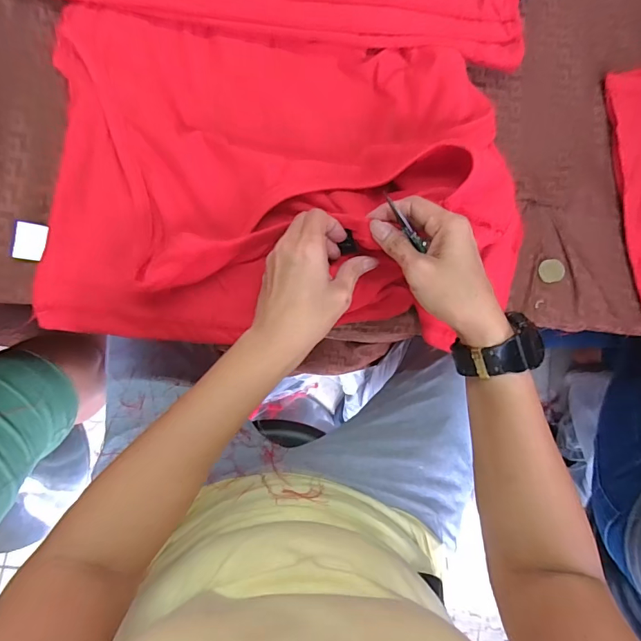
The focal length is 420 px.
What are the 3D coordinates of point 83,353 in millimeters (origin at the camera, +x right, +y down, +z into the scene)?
(-342, 48, 598)

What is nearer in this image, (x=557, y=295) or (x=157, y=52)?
(x=157, y=52)

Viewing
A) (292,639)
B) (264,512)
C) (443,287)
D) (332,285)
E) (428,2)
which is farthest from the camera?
(428,2)

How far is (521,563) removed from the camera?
32.6 cm

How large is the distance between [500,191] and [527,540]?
293 mm

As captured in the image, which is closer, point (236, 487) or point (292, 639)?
point (292, 639)

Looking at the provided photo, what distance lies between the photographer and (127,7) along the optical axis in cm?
41.7

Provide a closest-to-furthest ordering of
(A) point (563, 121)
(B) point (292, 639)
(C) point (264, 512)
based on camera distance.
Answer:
(B) point (292, 639) → (C) point (264, 512) → (A) point (563, 121)

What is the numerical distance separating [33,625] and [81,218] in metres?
0.307

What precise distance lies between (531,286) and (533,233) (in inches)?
2.46

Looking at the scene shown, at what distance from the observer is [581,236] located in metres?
0.482

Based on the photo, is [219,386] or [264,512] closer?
[219,386]

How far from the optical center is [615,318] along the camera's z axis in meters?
0.483

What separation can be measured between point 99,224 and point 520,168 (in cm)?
45.2

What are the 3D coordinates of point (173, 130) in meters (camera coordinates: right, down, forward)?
(-0.142, -0.184, 0.401)

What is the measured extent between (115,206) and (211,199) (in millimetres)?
86

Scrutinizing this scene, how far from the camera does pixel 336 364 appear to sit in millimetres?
809

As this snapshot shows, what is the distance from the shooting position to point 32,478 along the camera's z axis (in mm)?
864

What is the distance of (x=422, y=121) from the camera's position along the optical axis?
1.445ft

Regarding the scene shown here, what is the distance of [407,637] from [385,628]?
1.4cm

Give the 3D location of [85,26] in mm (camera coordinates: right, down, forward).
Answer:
(-227, -284, 400)

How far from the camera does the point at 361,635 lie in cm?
24.8

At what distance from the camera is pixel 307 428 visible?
61.2 centimetres
